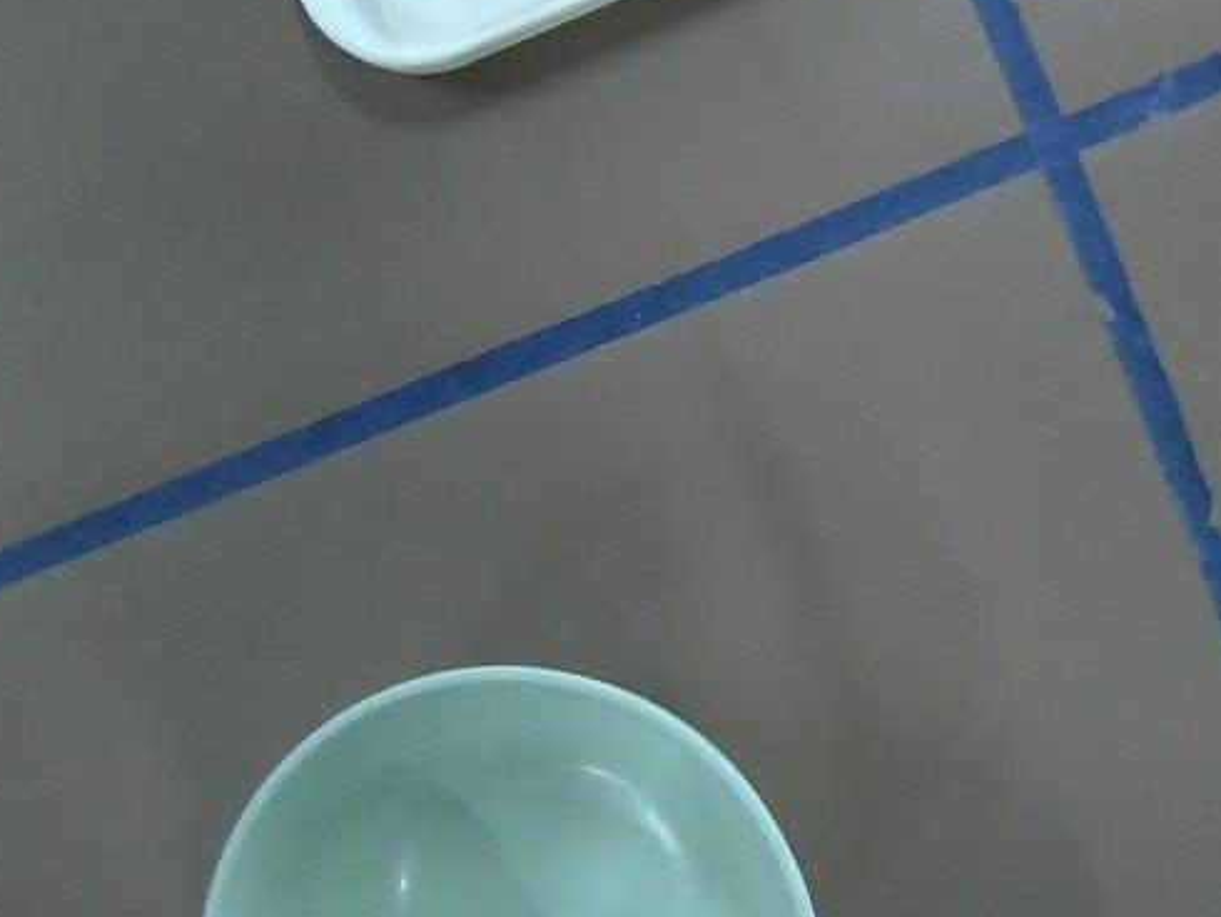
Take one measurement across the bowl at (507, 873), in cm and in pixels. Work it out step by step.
Real size ≈ 12.6 cm
Edge pixels: (215, 873), (798, 873)
Size in the image = 798 − 215 = 583 px
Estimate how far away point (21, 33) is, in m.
0.318
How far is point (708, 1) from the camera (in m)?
0.302
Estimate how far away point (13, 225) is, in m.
0.317
